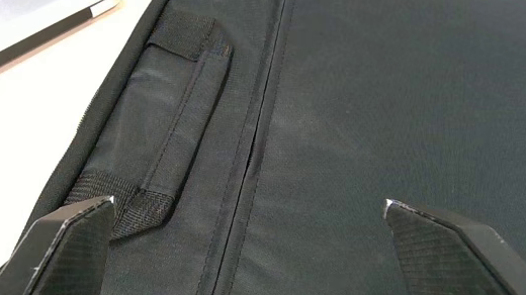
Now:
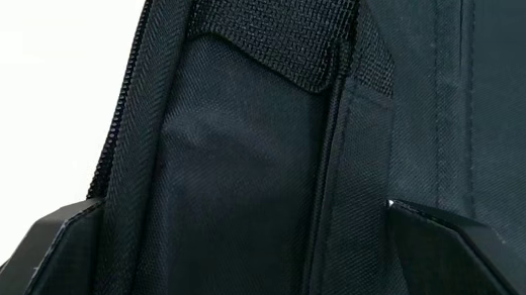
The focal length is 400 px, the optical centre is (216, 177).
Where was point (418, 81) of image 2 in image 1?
[254, 54]
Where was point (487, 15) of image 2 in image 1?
[295, 24]
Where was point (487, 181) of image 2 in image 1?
[286, 89]
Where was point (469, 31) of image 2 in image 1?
[285, 32]
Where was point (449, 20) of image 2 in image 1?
[274, 29]
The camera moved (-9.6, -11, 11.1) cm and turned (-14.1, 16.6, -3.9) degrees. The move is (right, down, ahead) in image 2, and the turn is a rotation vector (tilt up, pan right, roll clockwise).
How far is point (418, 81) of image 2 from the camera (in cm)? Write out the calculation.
Match in image 1: (254, 54)
Lens distortion: small
Corrected for the turn = (254, 54) rotated by (14.1, -16.6, 3.9) degrees = (147, -69)
Disparity in x = 147 − 418 = -271 px
Pixels from centre = 147 − 216 = -69 px
Depth = (focal length × move right − pixels from centre × move ahead) ÷ disparity = (400 × (-9.6) − (-69) × 11.1) ÷ (-271) = (-3840 − (-765.9)) ÷ (-271) = -3074.1 ÷ (-271) = 11.3 cm
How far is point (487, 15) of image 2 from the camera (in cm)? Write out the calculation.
Match in image 1: (295, 24)
Lens distortion: small
Corrected for the turn = (295, 24) rotated by (14.1, -16.6, 3.9) degrees = (195, -96)
Disparity in x = 195 − 487 = -292 px
Pixels from centre = 195 − 216 = -21 px
Depth = (focal length × move right − pixels from centre × move ahead) ÷ disparity = (400 × (-9.6) − (-21) × 11.1) ÷ (-292) = (-3840 − (-233.1)) ÷ (-292) = -3606.9 ÷ (-292) = 12.4 cm
